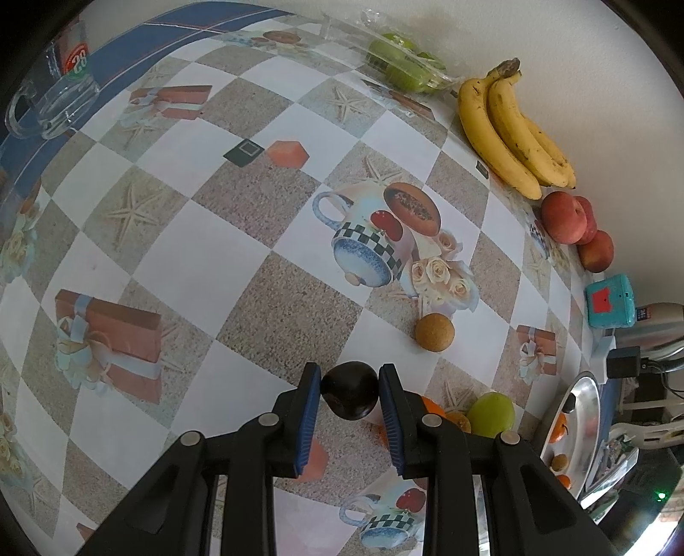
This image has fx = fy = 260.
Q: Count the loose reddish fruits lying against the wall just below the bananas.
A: There are three reddish fruits below the bananas.
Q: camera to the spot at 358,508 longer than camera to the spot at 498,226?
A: no
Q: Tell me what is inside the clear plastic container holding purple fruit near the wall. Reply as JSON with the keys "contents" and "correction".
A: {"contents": "green fruit", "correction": "The fruit in the clear plastic container is green, not purple."}
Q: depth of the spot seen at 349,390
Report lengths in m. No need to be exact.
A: 0.11 metres
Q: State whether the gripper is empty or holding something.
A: Holding a dark round object
